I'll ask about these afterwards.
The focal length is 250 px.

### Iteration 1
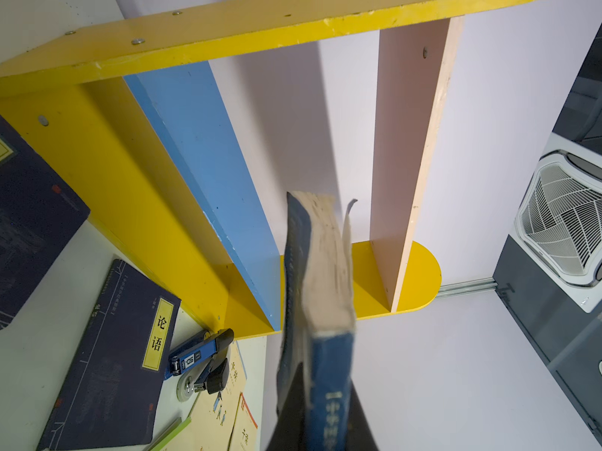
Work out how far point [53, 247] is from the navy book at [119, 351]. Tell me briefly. approx 14.1 cm
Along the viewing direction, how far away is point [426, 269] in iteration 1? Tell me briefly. Roughly 57.8 cm.
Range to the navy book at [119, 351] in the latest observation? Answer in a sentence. That's 33.1 cm.

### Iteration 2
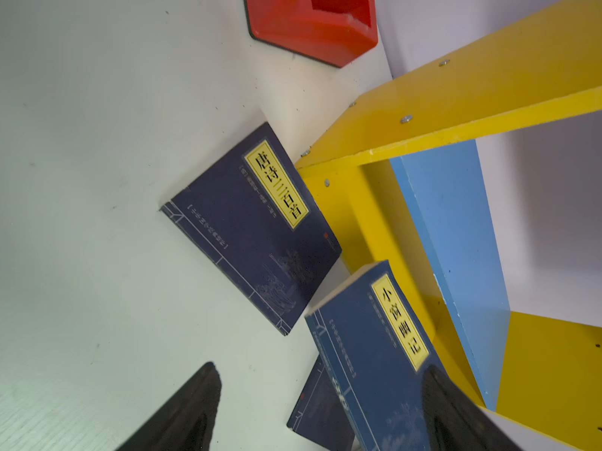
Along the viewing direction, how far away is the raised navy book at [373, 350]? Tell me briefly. 20.9 cm or so.

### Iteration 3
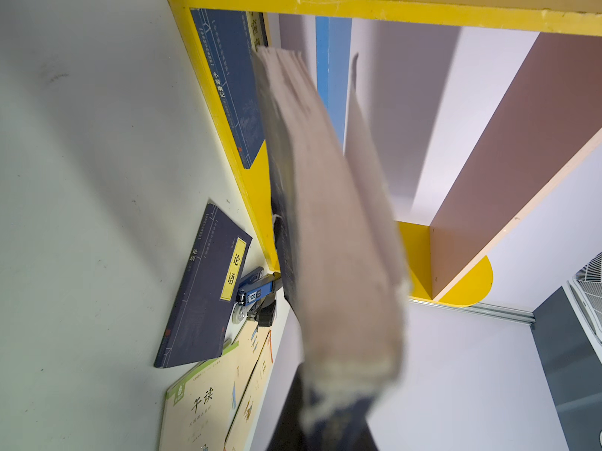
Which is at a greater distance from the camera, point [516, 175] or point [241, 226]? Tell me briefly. Point [241, 226], by depth.
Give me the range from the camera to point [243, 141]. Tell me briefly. Close to 37.6 cm.

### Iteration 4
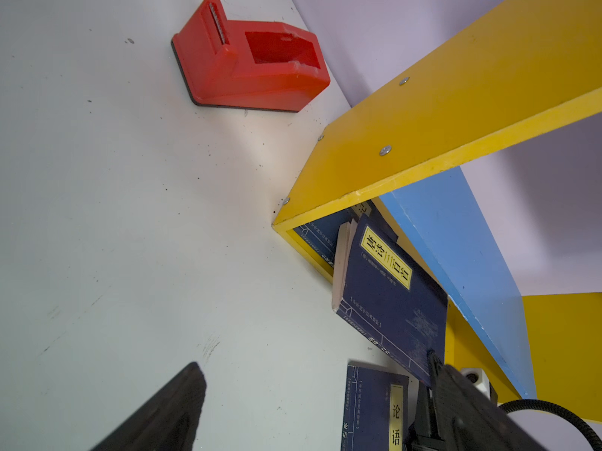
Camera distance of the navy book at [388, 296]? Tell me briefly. About 26.4 cm.
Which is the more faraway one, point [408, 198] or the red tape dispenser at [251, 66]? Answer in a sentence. The red tape dispenser at [251, 66] is deeper.
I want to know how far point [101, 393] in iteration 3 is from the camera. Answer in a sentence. I'd say 23.0 cm.
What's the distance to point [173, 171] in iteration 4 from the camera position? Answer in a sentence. That's 23.9 cm.
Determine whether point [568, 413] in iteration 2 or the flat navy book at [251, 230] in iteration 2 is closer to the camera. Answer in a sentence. The flat navy book at [251, 230] in iteration 2 is closest.
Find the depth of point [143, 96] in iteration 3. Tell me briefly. About 23.3 cm.
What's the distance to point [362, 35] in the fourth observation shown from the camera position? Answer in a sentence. That's 42.7 cm.
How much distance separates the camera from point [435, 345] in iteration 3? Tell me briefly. About 86.6 cm from the camera.
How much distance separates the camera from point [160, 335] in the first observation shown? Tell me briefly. 40.3 cm from the camera.
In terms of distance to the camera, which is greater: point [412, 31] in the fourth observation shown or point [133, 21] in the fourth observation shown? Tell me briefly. Probably point [412, 31] in the fourth observation shown.
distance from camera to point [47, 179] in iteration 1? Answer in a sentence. I'd estimate 28.0 cm.
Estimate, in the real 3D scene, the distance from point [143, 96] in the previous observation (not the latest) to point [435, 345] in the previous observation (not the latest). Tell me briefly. 102.2 cm
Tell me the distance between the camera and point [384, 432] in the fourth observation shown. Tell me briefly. Looks like 33.2 cm.
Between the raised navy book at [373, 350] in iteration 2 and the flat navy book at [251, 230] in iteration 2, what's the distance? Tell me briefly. Around 16.3 cm, point to point.
